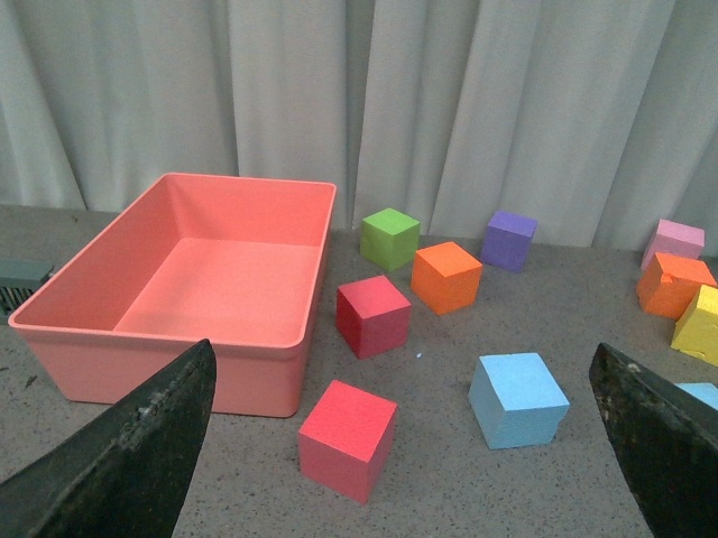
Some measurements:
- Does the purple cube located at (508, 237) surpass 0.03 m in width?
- yes
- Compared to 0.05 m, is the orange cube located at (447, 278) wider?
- yes
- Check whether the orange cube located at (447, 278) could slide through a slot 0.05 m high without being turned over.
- no
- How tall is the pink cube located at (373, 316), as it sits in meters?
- 0.064 m
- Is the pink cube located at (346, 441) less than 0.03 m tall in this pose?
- no
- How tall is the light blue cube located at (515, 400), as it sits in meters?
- 0.061 m
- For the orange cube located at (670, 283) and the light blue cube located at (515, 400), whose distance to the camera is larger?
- the orange cube
